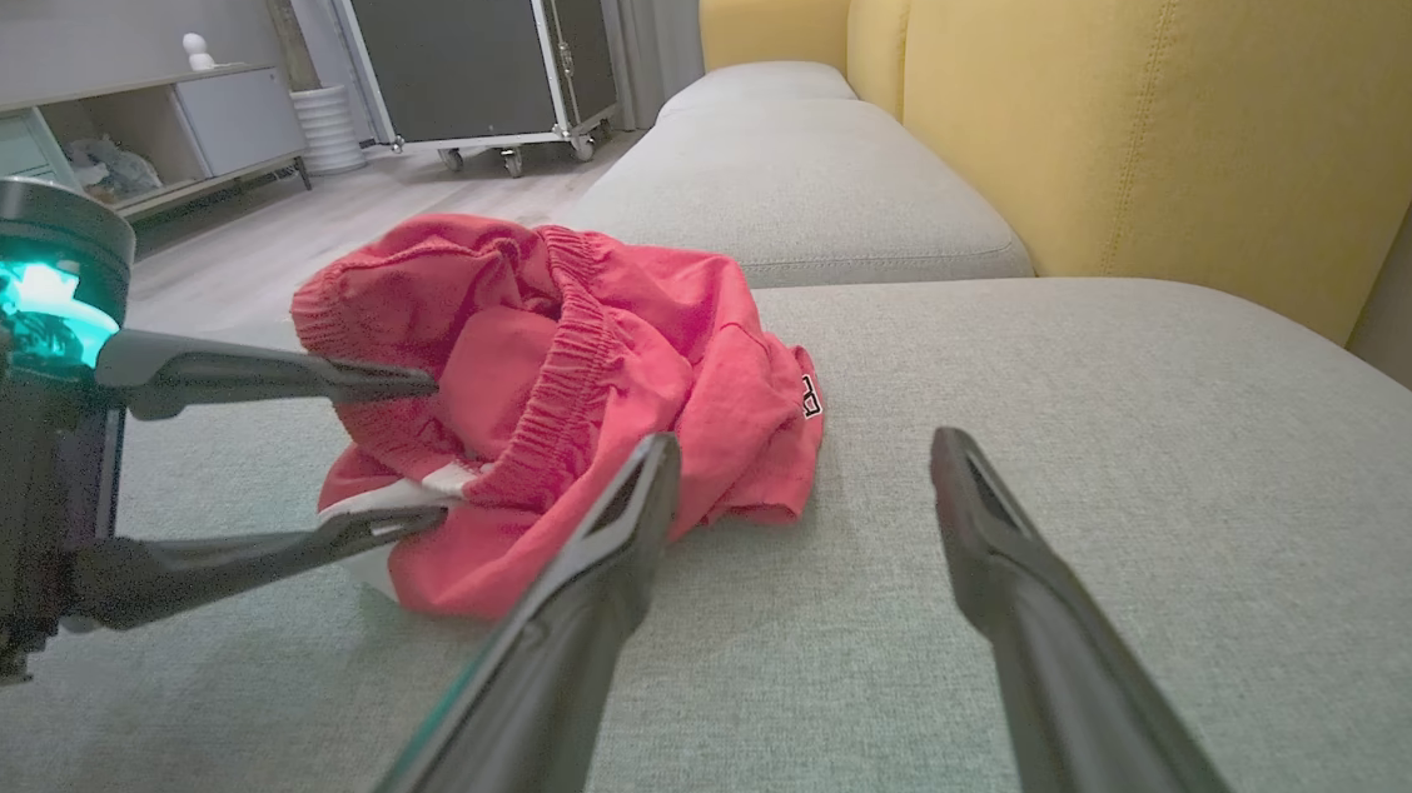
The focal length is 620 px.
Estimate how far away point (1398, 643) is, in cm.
19.3
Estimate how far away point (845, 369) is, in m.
0.335
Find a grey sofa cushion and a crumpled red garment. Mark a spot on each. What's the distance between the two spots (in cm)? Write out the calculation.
Grey sofa cushion: pixel (1122, 464), depth ≈ 26.4 cm
Crumpled red garment: pixel (557, 363), depth ≈ 20.7 cm
Difference across the image ≈ 22.4 cm
Depth difference = 26.4 - 20.7 = 5.7 cm
Total distance = √(difference across the image² + depth difference²) = √(22.4² + 5.7²) = 23.1 cm
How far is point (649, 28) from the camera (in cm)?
319.8
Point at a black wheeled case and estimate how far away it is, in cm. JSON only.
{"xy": [470, 14], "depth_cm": 220.2}
